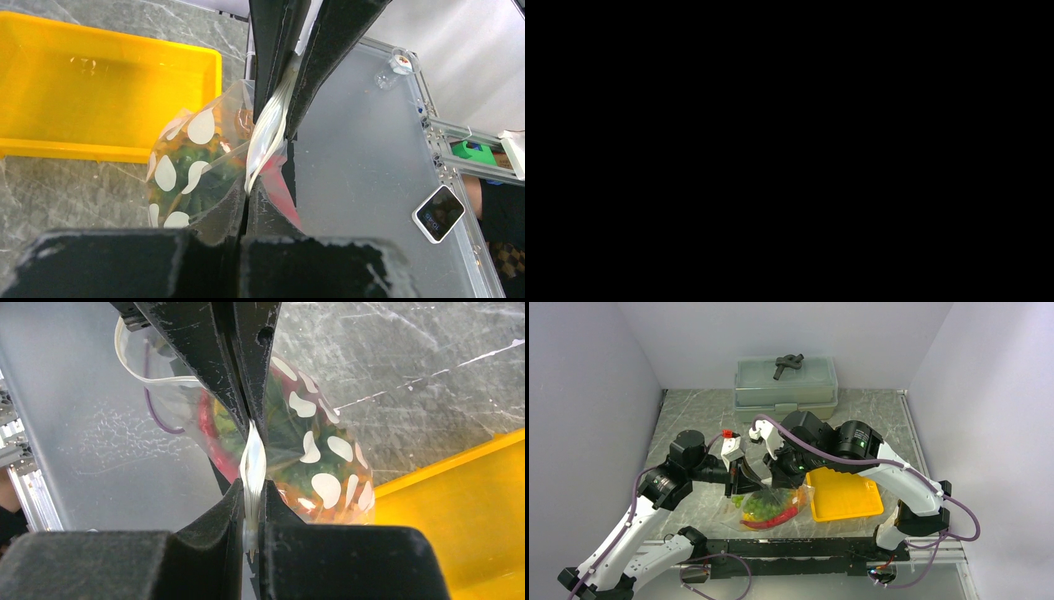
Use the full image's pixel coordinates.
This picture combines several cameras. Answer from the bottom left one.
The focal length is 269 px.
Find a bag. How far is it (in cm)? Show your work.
Pixel: (311, 458)
Opposite edges: (308, 463), (314, 437)
Apparent span = √((314 − 308)² + (463 − 437)²) = 27 px
True span ≈ 2.0 cm
Distance from the camera = focal length × true span ÷ apparent span = 269 × 2.0 ÷ 27 = 19.9 cm
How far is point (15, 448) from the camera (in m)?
0.571
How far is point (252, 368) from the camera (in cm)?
12.1
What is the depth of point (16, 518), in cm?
79.4
